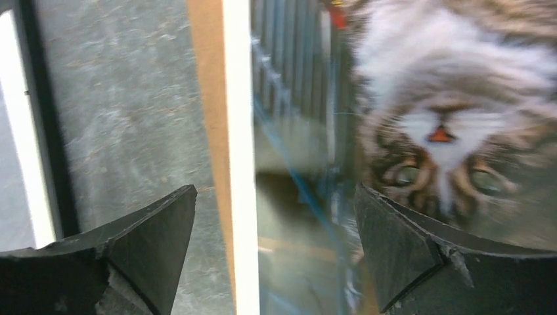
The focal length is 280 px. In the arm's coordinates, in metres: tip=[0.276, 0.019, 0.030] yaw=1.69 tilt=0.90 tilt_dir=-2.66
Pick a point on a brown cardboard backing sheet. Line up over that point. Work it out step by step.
Brown cardboard backing sheet: pixel (203, 20)
Where the gripper would land: (290, 184)
Error right in the image ≈ -0.064 m
Error up in the image ≈ 0.107 m
Image right, in the arm's axes = (cos(yaw), sin(yaw)) = (cos(1.69), sin(1.69)) = (-0.119, 0.993)
Image up, in the arm's axes = (-sin(yaw), cos(yaw)) = (-0.993, -0.119)
Move = error right * image right + error up * image up = -0.064 * (-0.119, 0.993) + 0.107 * (-0.993, -0.119) = (-0.099, -0.076) m
Target = tip + move = (0.276, 0.019) + (-0.099, -0.076) = (0.177, -0.057) m
Length of the move = sqrt((-0.099)^2 + (-0.076)^2) = 0.125 m
Already lined up (within 0.02 m)? 0.125 >= 0.02, so no
